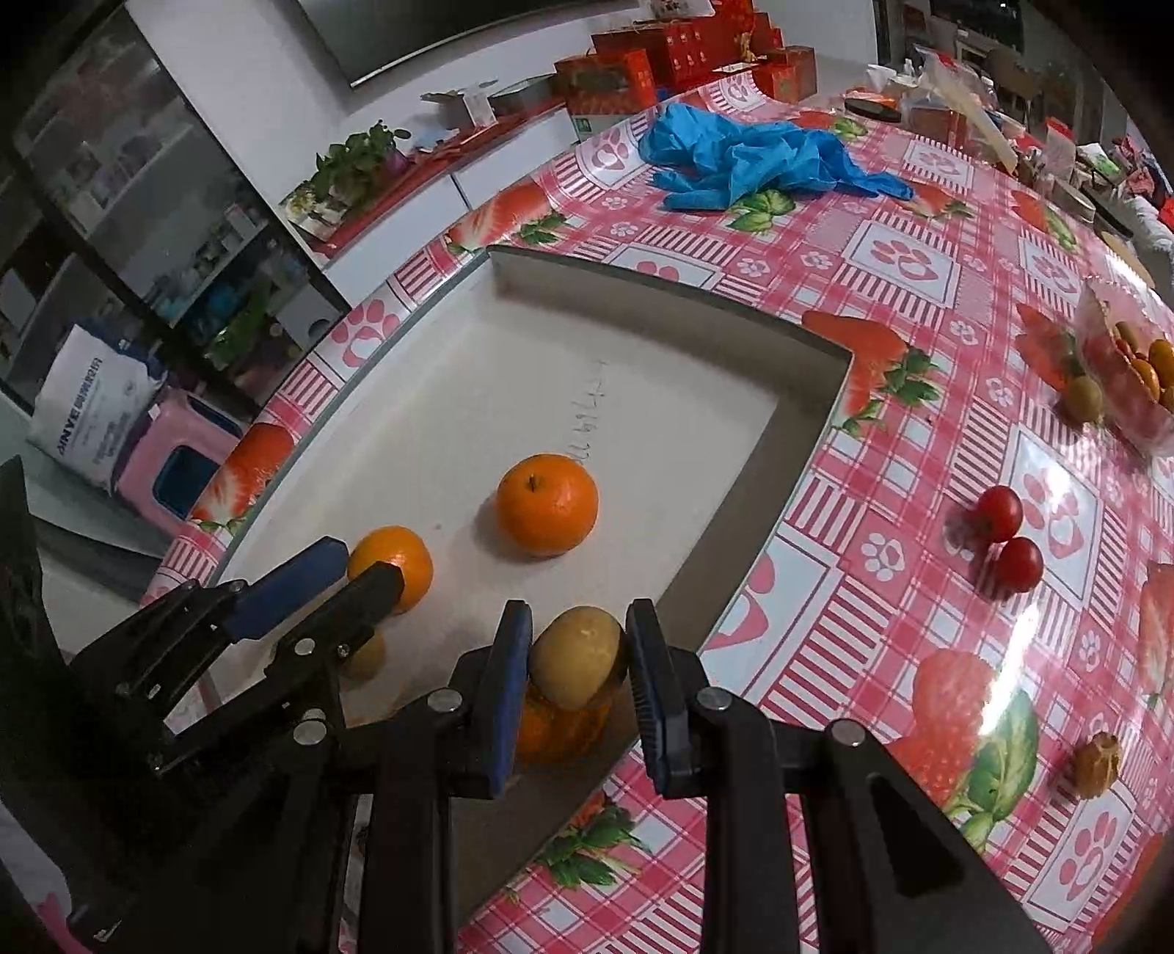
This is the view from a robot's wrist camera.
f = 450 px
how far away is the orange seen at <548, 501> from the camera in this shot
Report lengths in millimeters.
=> 152 millimeters
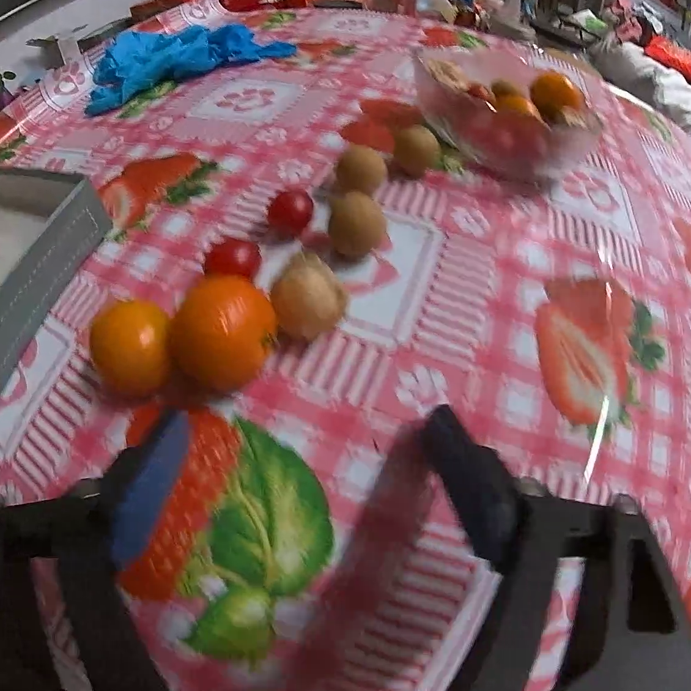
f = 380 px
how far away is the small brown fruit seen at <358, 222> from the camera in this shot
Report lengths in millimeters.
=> 146 millimeters
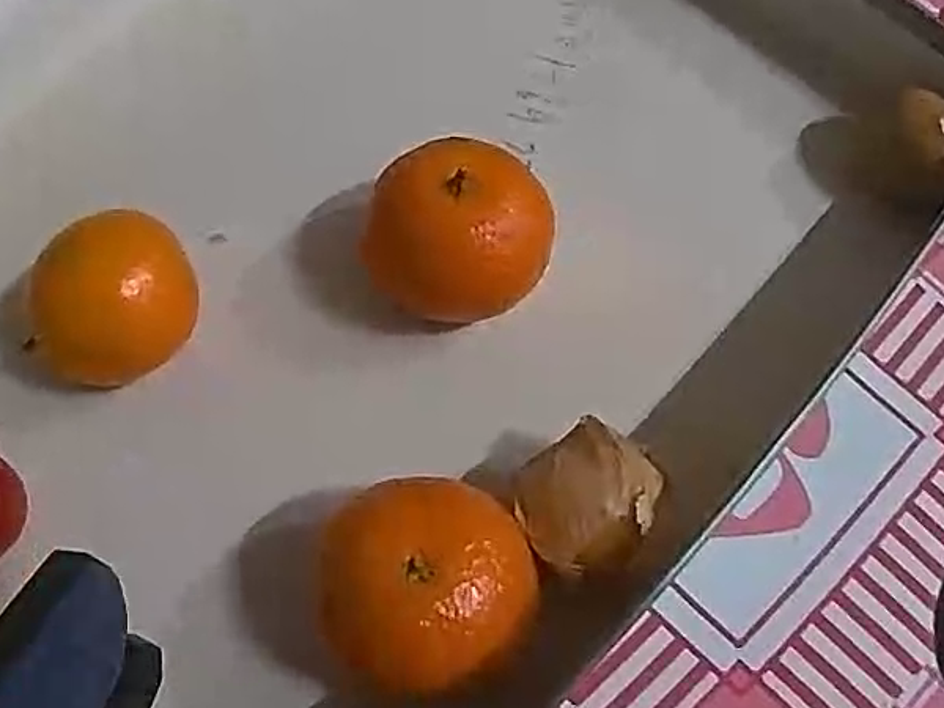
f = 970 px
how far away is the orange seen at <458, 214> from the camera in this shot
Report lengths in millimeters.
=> 180 millimeters
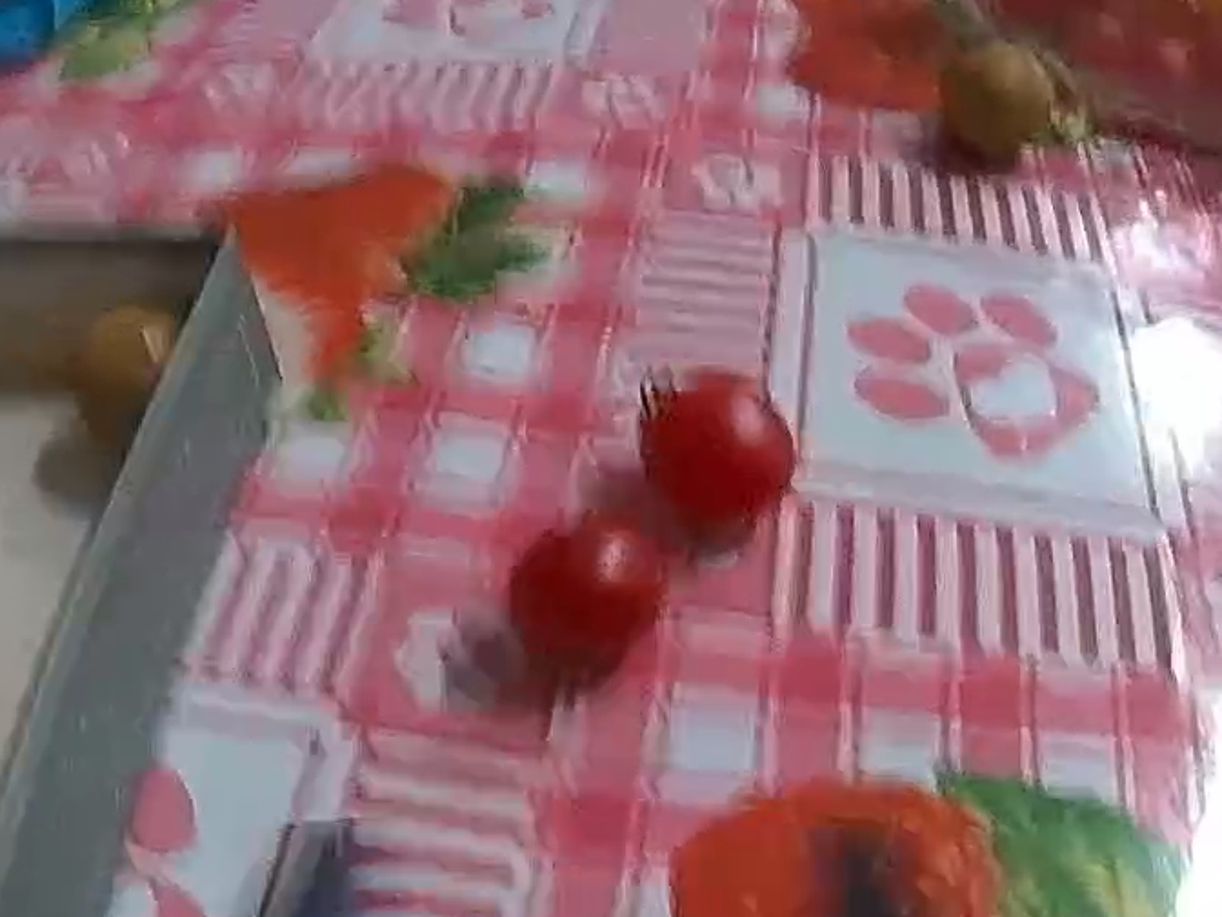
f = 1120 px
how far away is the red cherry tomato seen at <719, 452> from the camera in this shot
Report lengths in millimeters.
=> 167 millimeters
